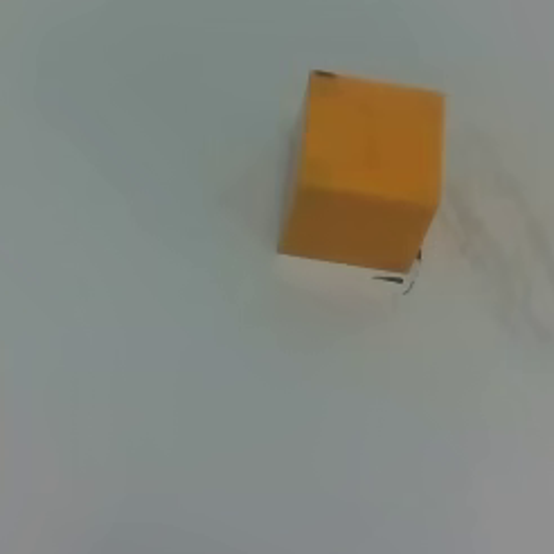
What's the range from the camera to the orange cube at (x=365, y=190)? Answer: 36.5 cm.
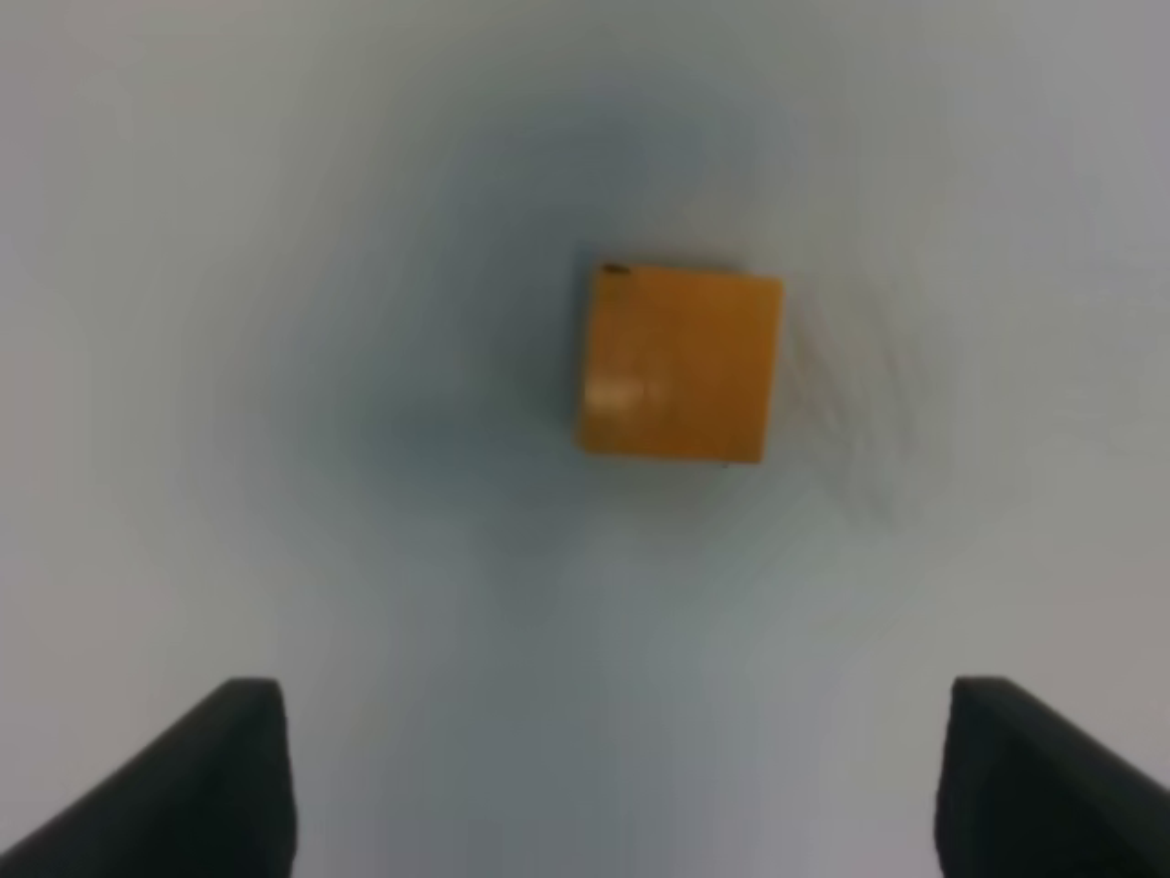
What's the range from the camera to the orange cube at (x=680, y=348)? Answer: 24.8 cm.
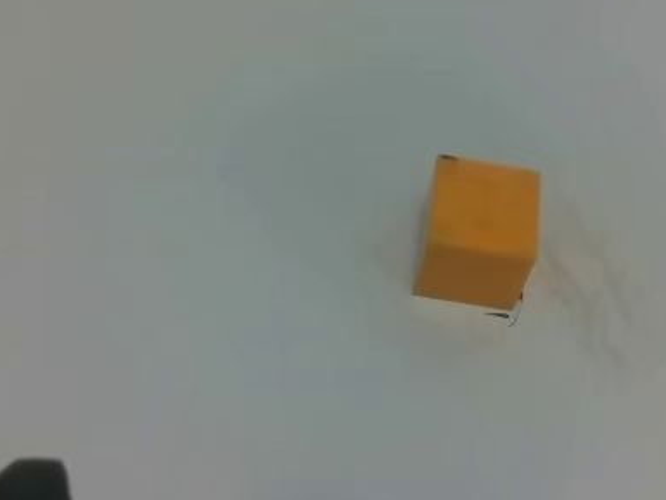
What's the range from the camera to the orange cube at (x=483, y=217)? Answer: 37.1 cm.
